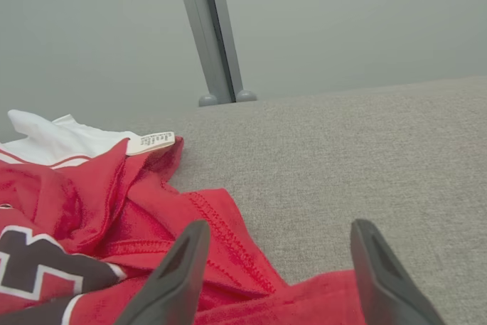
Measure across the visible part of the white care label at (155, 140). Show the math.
Actual size ≈ 3.0 cm
Endpoints: (127, 147), (174, 137)
Apparent size = √((174 - 127)² + (147 - 137)²) = 48 px
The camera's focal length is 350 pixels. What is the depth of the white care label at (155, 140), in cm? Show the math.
Distance = focal length · actual size / apparent size = 350 · 3.0 / 48 = 21.9 cm
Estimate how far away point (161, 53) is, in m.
0.622
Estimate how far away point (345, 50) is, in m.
0.612
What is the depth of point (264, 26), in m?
0.591
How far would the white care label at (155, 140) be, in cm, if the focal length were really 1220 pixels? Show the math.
Distance = focal length · actual size / apparent size = 1220 · 3.0 / 48 = 76.2 cm
